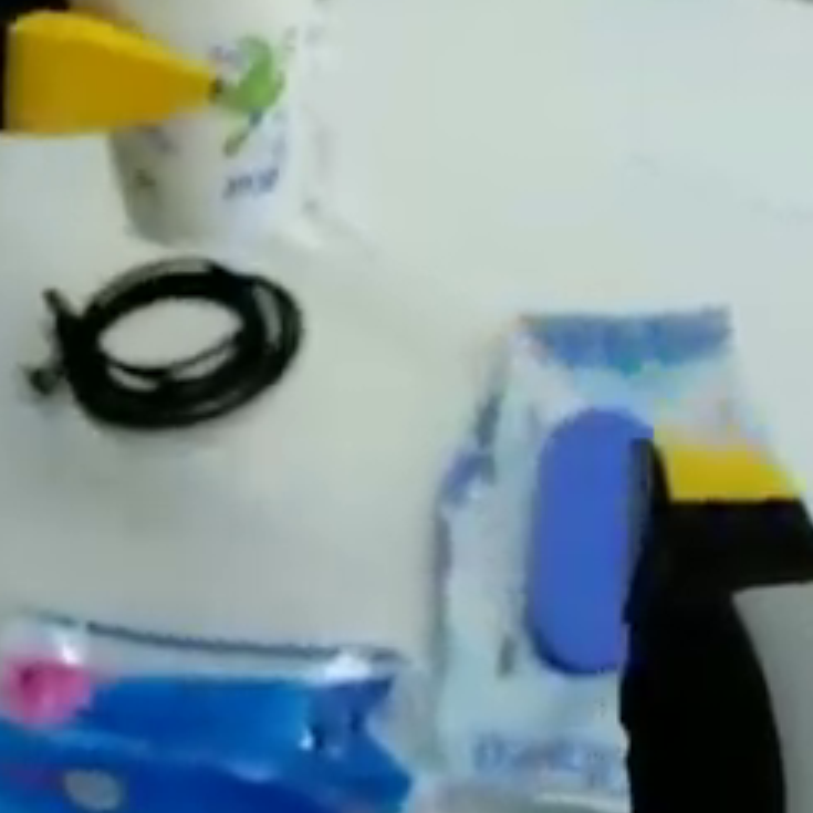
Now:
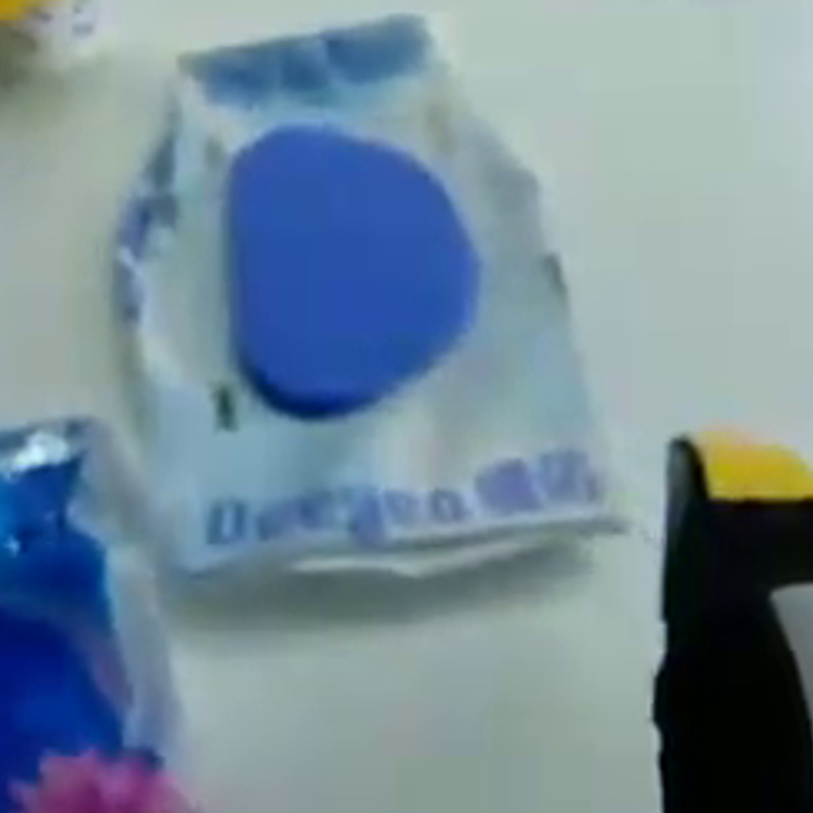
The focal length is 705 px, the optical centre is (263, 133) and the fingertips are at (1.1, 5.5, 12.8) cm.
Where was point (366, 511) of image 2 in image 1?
[600, 764]
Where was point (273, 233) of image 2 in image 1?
[569, 505]
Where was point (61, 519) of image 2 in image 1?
[356, 727]
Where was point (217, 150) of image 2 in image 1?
[536, 419]
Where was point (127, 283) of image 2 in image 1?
[444, 532]
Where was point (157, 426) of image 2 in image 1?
[449, 663]
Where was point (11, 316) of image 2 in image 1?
[337, 541]
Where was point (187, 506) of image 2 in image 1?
[461, 737]
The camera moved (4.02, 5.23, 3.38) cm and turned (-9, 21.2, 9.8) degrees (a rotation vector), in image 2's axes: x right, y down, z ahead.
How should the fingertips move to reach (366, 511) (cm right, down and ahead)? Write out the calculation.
In image 1: (600, 764)
Lens distortion: too large to triangulate
Estimated depth ≈ 13.1 cm
Right of the camera ≈ 2.2 cm
Down from the camera ≈ 7.9 cm
Offset = (right, down, depth) − fingertips = (2.2, 7.9, 13.1) − (1.1, 5.5, 12.8) = (1.1, 2.4, 0.3) cm
Between the fingers? no
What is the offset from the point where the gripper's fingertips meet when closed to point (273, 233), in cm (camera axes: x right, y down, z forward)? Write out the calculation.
In image 1: (569, 505)
Lens distortion: too large to triangulate
Estimated depth ≈ 21.3 cm
Right of the camera = (x − centre x) × depth ÷ focal length = (273 − 263) × 21.3 ÷ 705 = 0.3 cm
Down from the camera = (y − centre y) × depth ÷ focal length = (233 − 133) × 21.3 ÷ 705 = 3.0 cm
Offset = (right, down, depth) − fingertips = (0.3, 3.0, 21.3) − (1.1, 5.5, 12.8) = (-0.8, -2.5, 8.5) cm
Between the fingers? no
